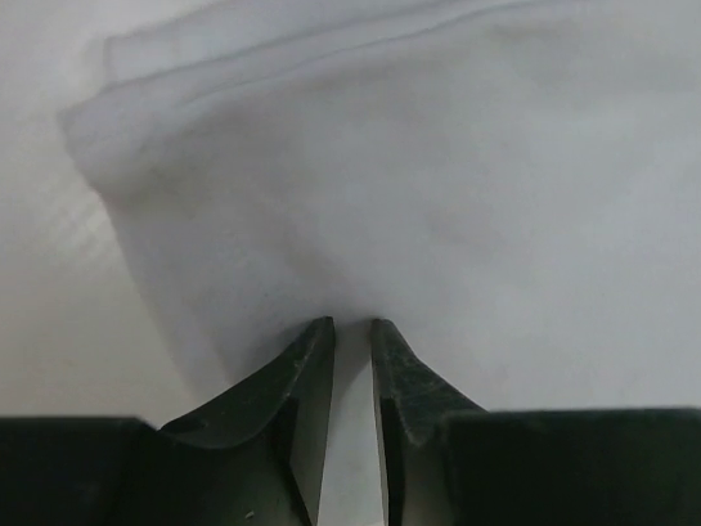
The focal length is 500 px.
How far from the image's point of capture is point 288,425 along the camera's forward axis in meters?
0.075

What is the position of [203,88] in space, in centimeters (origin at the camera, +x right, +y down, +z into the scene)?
(-3.4, -4.1, 12.0)

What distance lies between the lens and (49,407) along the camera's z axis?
14.6 cm

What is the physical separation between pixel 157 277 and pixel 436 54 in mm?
92

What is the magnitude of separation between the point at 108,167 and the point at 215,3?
1.81 inches

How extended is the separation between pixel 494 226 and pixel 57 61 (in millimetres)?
117

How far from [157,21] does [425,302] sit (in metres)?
0.100

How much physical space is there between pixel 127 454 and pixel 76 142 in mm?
108

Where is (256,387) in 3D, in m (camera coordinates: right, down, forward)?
(-0.017, 0.023, 0.091)

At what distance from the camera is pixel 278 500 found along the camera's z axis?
65mm

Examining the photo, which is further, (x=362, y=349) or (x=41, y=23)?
(x=362, y=349)

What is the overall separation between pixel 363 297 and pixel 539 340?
0.063m

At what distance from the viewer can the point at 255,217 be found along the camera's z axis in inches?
5.27

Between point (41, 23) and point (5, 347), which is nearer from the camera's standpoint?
point (41, 23)

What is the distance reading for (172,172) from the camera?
12.6cm

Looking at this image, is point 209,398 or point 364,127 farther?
point 209,398

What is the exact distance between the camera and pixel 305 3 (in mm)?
116

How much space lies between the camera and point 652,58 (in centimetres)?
13.3

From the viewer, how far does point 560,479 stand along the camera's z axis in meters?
0.031

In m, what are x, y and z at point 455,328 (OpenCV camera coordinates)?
(0.033, 0.021, 0.157)

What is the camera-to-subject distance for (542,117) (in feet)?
0.443
